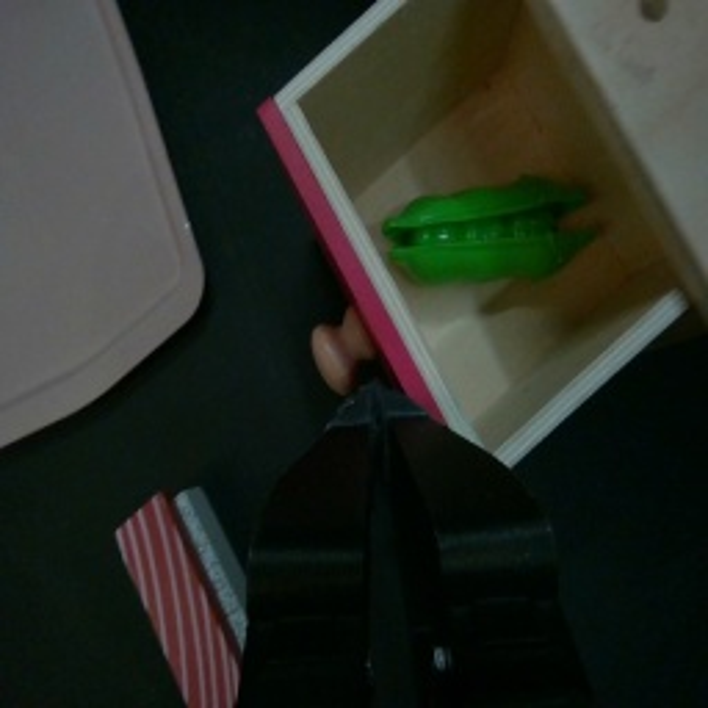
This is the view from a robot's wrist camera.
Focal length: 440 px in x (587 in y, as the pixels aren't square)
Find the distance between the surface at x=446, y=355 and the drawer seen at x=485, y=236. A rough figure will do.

50 millimeters

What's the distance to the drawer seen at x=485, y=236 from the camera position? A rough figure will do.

187 millimeters

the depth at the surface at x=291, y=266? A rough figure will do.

237 millimeters

